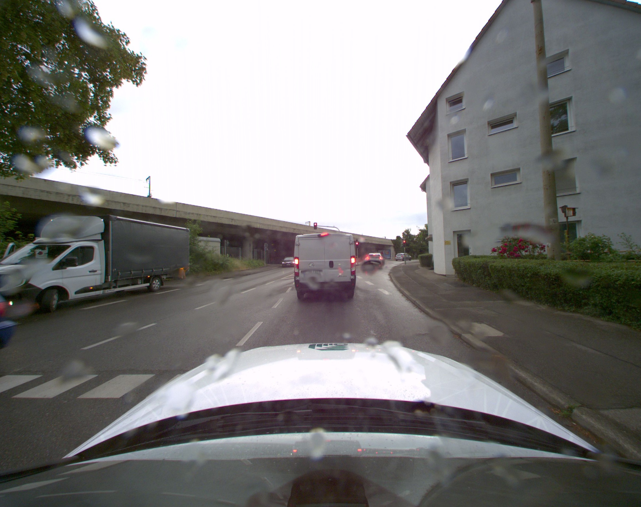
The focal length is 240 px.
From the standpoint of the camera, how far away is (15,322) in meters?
3.70

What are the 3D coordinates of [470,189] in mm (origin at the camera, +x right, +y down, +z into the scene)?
(7705, -3272, 12684)

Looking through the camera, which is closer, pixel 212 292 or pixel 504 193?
pixel 212 292

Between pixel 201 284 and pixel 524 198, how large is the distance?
17.7m

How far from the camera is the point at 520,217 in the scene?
11425 millimetres

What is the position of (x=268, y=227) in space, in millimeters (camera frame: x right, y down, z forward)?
(-8903, -3773, 37585)

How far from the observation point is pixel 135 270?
10317 millimetres

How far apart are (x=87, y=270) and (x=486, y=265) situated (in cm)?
1375

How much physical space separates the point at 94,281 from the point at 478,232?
16.8 meters

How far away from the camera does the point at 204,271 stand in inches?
750

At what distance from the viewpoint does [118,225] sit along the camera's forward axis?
9455 mm

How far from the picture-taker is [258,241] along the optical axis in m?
47.8

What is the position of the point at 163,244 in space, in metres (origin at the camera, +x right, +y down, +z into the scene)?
(-7.99, -0.36, 11.86)

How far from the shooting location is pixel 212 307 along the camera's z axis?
7.35m

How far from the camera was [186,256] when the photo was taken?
13.7 meters

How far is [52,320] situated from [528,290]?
1036 centimetres

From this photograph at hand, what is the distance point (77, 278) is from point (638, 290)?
13.9m

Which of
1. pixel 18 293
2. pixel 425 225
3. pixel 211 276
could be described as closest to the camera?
pixel 18 293

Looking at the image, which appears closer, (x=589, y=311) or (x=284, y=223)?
(x=589, y=311)

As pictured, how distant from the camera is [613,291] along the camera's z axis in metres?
4.14

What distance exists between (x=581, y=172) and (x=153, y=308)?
1728 centimetres

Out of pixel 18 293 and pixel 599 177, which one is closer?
pixel 18 293

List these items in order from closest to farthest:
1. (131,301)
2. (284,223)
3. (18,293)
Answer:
1. (18,293)
2. (131,301)
3. (284,223)
